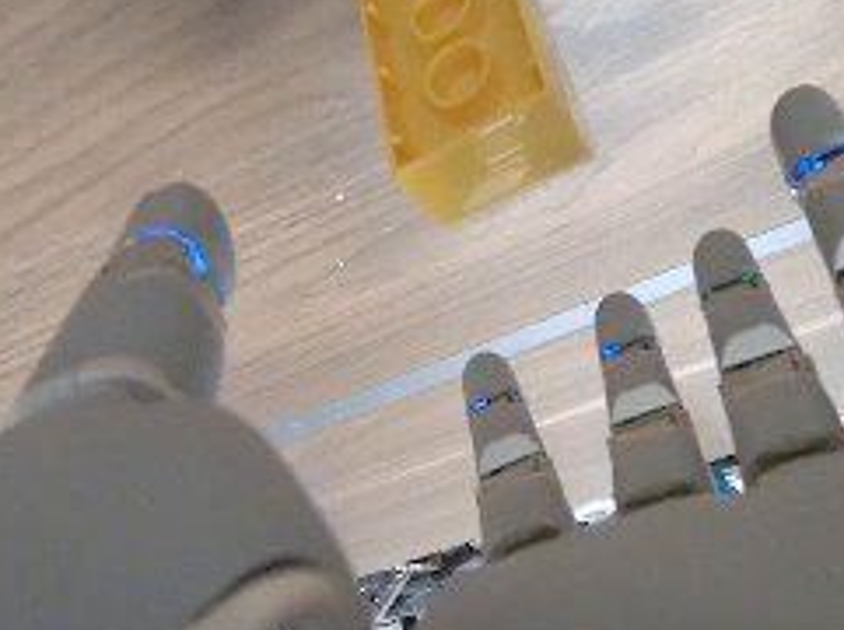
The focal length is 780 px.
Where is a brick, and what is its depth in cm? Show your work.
Pixel: (464, 33)
Opposite edges: (372, 70), (535, 6)
Size in the image = sqrt((535 - 372)^2 + (70 - 6)^2) = 175 px
Actual size ≈ 3.3 cm
Depth = focal length * actual size / size in the image = 780 * 3.3 / 175 = 14.7 cm
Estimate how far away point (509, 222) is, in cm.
26.7
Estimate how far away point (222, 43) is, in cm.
18.4
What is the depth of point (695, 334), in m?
0.376
